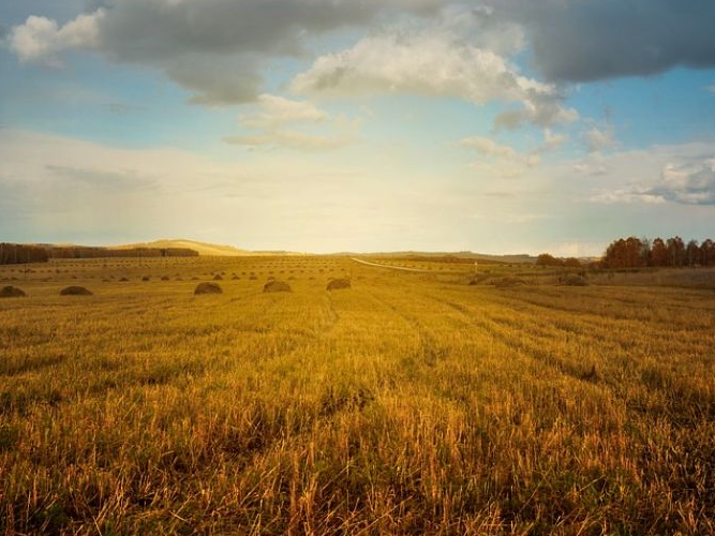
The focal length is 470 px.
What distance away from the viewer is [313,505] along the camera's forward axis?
4137mm

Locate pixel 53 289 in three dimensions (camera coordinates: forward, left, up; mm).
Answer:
(45244, 30293, -2198)

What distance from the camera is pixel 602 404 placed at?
7.44 meters

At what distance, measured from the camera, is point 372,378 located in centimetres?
912

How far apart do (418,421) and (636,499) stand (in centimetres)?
256

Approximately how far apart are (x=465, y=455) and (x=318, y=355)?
6.45m

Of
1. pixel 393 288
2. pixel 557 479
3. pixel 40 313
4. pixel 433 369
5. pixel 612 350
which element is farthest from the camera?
pixel 393 288

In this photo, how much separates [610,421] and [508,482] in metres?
2.70

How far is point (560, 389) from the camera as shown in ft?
27.8

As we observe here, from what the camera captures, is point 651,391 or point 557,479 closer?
point 557,479

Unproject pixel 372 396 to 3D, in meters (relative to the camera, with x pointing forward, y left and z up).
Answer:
(8.04, -0.23, -2.16)

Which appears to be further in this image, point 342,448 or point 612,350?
point 612,350

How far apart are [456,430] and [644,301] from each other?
89.9 ft

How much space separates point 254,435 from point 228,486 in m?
1.52

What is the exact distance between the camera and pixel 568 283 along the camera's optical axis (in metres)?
51.4

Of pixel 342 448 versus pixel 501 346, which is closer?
pixel 342 448

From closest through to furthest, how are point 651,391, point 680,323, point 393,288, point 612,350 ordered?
point 651,391, point 612,350, point 680,323, point 393,288

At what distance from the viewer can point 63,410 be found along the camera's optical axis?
6686 millimetres

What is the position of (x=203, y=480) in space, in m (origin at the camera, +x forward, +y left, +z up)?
(4.69, 1.54, -2.10)

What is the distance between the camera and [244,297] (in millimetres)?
32834

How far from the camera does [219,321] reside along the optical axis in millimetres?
18428

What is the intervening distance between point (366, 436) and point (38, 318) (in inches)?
747

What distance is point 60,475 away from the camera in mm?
4530
